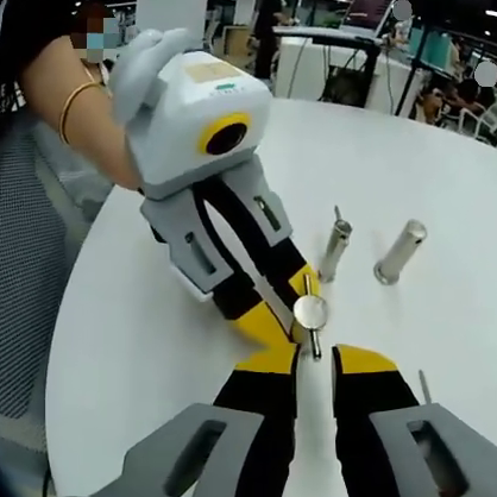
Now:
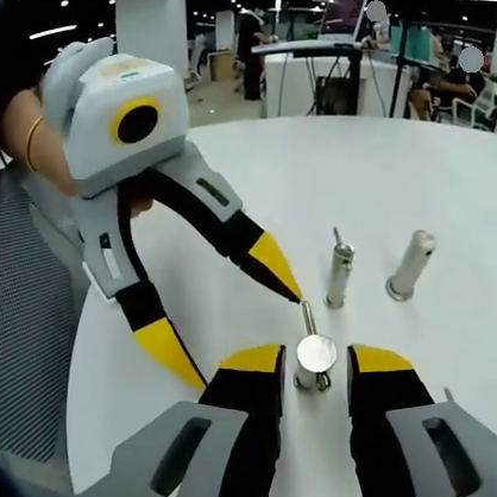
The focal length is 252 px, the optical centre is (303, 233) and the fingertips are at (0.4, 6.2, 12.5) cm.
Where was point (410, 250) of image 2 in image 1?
[402, 237]
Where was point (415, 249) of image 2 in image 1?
[407, 236]
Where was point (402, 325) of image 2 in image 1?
[384, 307]
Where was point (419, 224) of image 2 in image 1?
[413, 214]
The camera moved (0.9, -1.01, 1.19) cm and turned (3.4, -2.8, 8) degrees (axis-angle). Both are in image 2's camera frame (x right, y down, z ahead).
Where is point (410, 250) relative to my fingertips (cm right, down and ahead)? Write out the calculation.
Same point in image 1: (402, 237)
Lens distortion: too large to triangulate
Estimated depth: about 17.1 cm
Right of the camera: about 7.8 cm
Down from the camera: about 1.2 cm
Offset = (right, down, depth) - fingertips = (7.8, 1.2, 17.1) - (0.4, 6.2, 12.5) = (7.4, -5.0, 4.6) cm
Between the fingers? no
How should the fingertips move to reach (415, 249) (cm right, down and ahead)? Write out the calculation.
Same point in image 1: (407, 236)
Lens distortion: too large to triangulate
Estimated depth: about 16.6 cm
Right of the camera: about 8.0 cm
Down from the camera: about 1.1 cm
Offset = (right, down, depth) - fingertips = (8.0, 1.1, 16.6) - (0.4, 6.2, 12.5) = (7.6, -5.1, 4.1) cm
Between the fingers? no
